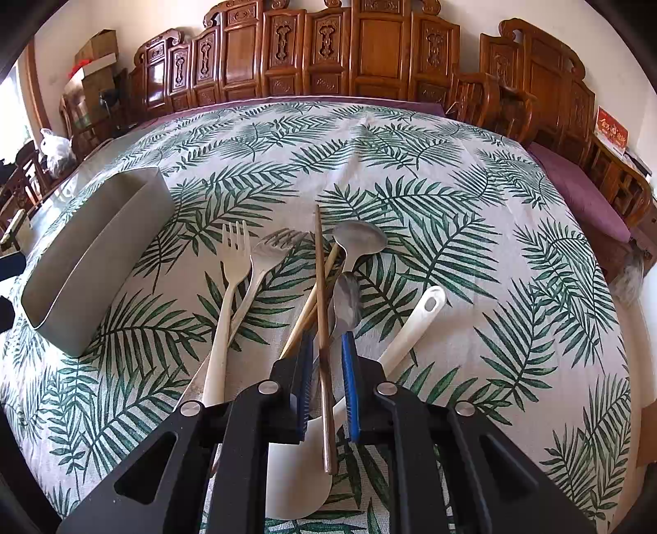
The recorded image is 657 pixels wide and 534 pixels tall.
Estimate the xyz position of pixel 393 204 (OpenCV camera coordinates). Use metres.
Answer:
(0.063, -0.069, 0.228)

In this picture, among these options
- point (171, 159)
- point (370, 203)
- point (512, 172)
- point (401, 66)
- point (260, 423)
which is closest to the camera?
point (260, 423)

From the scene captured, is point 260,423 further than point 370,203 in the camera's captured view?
No

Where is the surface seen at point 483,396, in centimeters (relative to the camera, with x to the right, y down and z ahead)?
(9.6, 7.3, 12.0)

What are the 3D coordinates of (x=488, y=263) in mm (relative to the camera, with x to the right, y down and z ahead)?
(137, -12, 182)

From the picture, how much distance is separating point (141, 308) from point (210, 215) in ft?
0.370

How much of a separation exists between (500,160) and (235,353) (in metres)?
0.450

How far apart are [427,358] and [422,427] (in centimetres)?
8.7

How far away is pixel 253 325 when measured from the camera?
15.6cm

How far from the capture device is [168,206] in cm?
22.2

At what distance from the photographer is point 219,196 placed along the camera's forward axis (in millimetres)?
242

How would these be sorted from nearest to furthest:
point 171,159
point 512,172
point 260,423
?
point 260,423
point 512,172
point 171,159

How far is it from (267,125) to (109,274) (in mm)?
359

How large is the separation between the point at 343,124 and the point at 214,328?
37.6cm

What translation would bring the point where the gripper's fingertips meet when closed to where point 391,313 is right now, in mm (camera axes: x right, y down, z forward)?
(40, -13, 30)

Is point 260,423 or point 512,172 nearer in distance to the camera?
point 260,423

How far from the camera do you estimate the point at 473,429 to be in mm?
55

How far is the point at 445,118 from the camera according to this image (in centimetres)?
42.2

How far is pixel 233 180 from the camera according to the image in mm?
267

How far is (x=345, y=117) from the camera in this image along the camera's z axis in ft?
1.292

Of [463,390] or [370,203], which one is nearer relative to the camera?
[463,390]

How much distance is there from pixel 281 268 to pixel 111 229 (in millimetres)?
158

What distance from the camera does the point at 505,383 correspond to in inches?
4.83

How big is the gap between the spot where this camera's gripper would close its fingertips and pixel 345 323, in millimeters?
27

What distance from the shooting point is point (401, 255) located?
189 mm

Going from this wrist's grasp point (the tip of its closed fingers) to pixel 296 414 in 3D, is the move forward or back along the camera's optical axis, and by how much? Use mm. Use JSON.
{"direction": "back", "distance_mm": 59}

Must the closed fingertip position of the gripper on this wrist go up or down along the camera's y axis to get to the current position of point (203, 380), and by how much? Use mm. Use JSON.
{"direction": "down", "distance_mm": 27}
